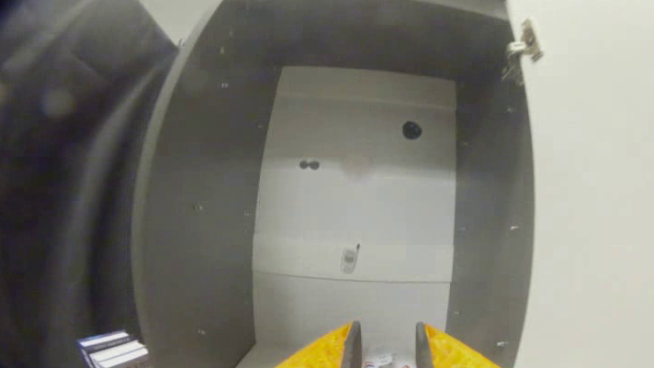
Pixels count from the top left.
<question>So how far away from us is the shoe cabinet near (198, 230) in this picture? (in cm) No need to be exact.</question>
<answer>29 cm</answer>
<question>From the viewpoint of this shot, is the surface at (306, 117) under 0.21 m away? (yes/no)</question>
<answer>no</answer>
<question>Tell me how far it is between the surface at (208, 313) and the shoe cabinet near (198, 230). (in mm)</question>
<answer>107 mm</answer>
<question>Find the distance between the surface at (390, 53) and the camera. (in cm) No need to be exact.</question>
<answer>43 cm</answer>
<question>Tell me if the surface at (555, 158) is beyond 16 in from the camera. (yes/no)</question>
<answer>no</answer>
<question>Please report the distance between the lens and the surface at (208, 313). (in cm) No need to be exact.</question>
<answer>29 cm</answer>
